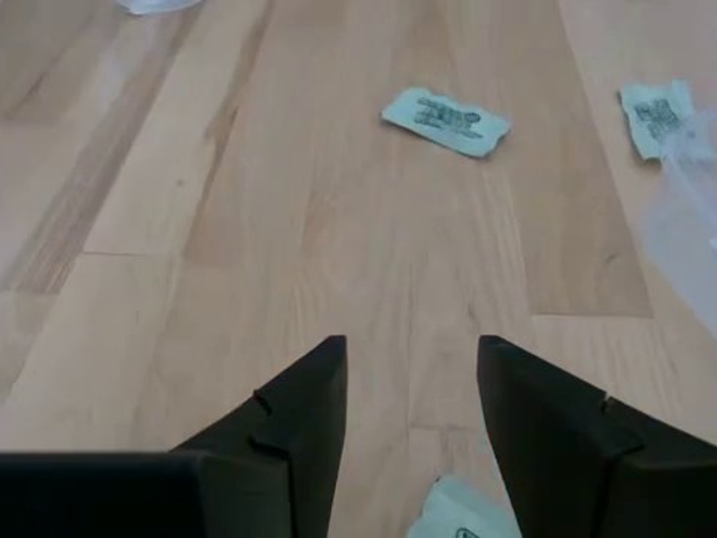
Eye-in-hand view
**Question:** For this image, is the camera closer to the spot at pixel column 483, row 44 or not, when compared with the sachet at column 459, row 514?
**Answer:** no

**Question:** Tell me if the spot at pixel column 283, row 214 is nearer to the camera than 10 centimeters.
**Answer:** no

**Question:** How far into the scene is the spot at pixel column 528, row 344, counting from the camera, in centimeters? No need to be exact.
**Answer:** 18 centimeters.

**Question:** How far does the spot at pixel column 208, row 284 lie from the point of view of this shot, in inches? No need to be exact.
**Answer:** Maybe 8 inches.

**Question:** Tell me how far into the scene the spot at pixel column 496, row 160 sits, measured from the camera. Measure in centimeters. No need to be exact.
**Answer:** That's 23 centimeters.

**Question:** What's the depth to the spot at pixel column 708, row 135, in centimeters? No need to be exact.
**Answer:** It's about 24 centimeters away.

